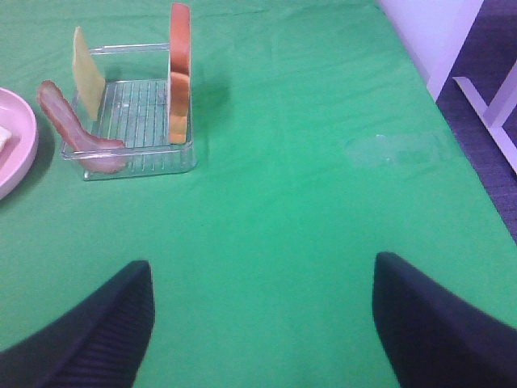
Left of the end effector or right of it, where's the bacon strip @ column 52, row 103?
It's left for the bacon strip @ column 52, row 103.
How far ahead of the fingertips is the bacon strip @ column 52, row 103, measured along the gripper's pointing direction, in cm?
Approx. 30.5 cm.
